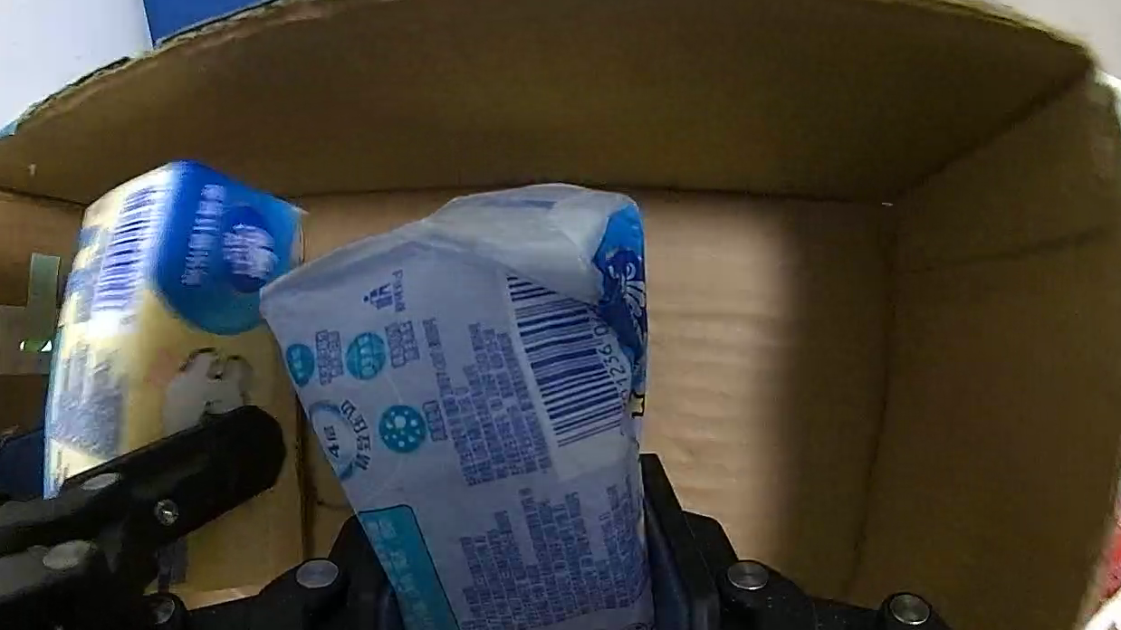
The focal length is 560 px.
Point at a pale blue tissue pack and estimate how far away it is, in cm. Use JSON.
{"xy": [500, 425], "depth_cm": 7.5}
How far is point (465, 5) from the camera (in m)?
0.075
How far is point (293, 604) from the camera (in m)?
0.066
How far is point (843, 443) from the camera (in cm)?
15.0
